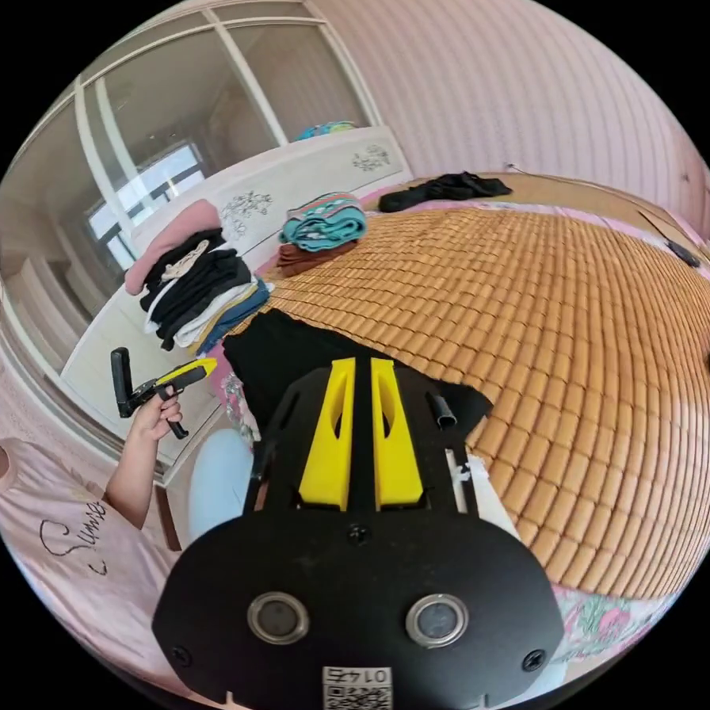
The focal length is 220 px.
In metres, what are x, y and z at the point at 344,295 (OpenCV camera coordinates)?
(-0.024, -0.131, 0.479)

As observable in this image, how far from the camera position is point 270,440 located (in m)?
0.07

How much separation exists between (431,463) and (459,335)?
0.26m

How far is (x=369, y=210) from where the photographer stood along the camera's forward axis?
1.04 m

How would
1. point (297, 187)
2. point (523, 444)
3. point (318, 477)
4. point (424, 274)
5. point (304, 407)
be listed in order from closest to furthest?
point (318, 477)
point (304, 407)
point (523, 444)
point (424, 274)
point (297, 187)

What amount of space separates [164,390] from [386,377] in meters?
0.42

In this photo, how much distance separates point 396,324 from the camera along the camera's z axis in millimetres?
348

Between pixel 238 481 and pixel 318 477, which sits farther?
pixel 238 481

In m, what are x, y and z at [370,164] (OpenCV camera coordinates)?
(0.094, -1.280, 1.175)

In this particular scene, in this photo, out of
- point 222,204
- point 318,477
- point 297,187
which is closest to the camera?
point 318,477

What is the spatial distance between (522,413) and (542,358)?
0.269 ft

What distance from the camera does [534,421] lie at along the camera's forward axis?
0.18 meters

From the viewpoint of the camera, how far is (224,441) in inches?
14.60

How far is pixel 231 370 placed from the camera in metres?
0.47

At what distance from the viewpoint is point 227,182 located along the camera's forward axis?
2.447 ft

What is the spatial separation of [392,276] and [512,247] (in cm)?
28.7

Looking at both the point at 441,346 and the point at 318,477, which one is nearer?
the point at 318,477

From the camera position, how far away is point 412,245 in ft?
1.78

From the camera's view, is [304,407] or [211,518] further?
[211,518]

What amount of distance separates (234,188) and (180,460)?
1.68 m

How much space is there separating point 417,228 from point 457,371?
1.855 feet

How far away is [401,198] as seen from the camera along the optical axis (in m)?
0.87

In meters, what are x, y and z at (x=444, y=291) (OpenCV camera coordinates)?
(0.157, -0.114, 0.366)
